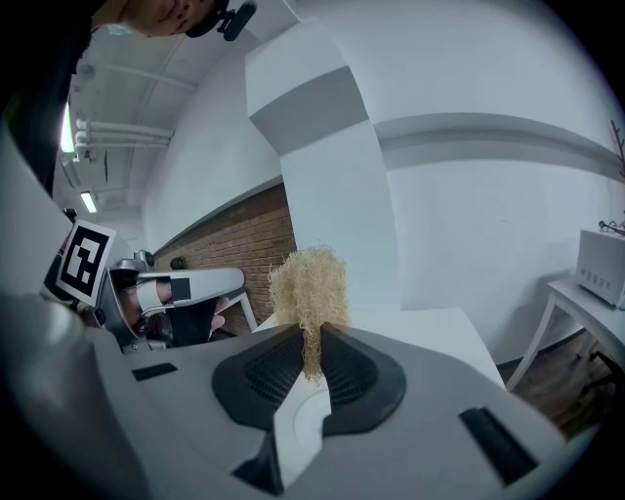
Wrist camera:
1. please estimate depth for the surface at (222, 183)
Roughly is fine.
81 centimetres
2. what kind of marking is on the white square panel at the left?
it has a blocky black and white pattern, like a fiducial tag.
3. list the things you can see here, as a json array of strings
["gripper", "tan fibrous bundle", "white table", "white walls", "brick wall", "black and white square marker", "white box", "ceiling lights", "ceiling pipes", "person"]
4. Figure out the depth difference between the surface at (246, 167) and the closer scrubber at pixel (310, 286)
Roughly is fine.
60 centimetres
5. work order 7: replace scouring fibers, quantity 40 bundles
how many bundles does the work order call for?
it calls for 40 bundles.
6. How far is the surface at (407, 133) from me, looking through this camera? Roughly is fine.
46 centimetres
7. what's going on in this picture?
a gripper with dark ribbed fingers is holding a bundle of frizzy tan fibers over a white surface in a white-walled room, with a person partly in view.
